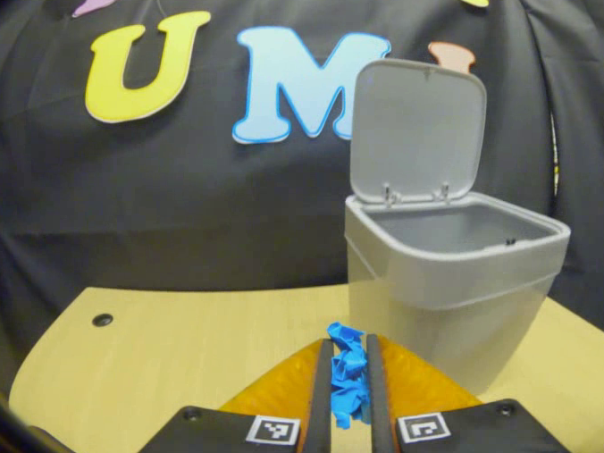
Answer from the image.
| the spot at x=560, y=71 distance from viewpoint (cm) | 60 |
| the spot at x=205, y=324 z distance from camera (cm) | 54 |
| the spot at x=447, y=181 / the spot at x=205, y=324 distance (cm) | 56 |
| farther one between the spot at x=434, y=350 and the spot at x=420, y=60 | spot at x=420, y=60 |
